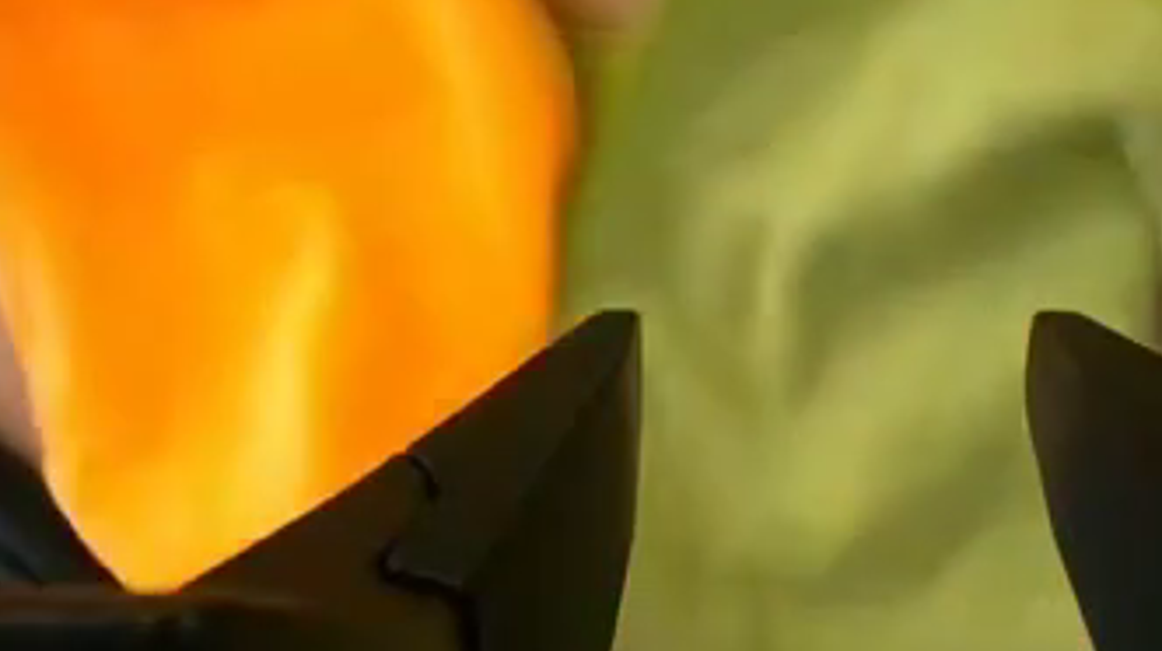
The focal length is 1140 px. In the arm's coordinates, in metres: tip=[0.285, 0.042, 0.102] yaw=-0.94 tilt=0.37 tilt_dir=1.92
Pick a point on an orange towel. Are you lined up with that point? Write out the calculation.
Orange towel: pixel (148, 57)
Where the gripper would land: (1011, 143)
Error right in the picture ≈ -0.203 m
Error up in the picture ≈ 0.005 m
Picture right, in the arm's axes = (cos(yaw), sin(yaw)) = (cos(-0.94), sin(-0.94)) = (0.590, -0.808)
Picture up, in the arm's axes = (-sin(yaw), cos(yaw)) = (0.808, 0.590)
Move = error right × picture right + error up × picture up = -0.203 × (0.590, -0.808) + 0.005 × (0.808, 0.590) = (-0.116, 0.167) m
New position = tip + move = (0.285, 0.042) + (-0.116, 0.167) = (0.169, 0.209) m
Length of the move = √((-0.116)² + 0.167²) = 0.203 m
Lined up (within 0.02 m)? 0.203 ≥ 0.02, so no
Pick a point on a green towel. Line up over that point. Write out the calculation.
Green towel: pixel (887, 197)
Where the gripper would land: (1011, 143)
Error right in the picture ≈ -0.022 m
Error up in the picture ≈ -0.012 m
Picture right, in the arm's axes = (cos(yaw), sin(yaw)) = (cos(-0.94), sin(-0.94)) = (0.590, -0.808)
Picture up, in the arm's axes = (-sin(yaw), cos(yaw)) = (0.808, 0.590)
Move = error right × picture right + error up × picture up = -0.022 × (0.590, -0.808) + (-0.012) × (0.808, 0.590) = (-0.023, 0.011) m
New position = tip + move = (0.285, 0.042) + (-0.023, 0.011) = (0.262, 0.053) m
Length of the move = √((-0.023)² + 0.011²) = 0.025 m
Lined up already (within 0.02 m)? 0.025 ≥ 0.02, so no
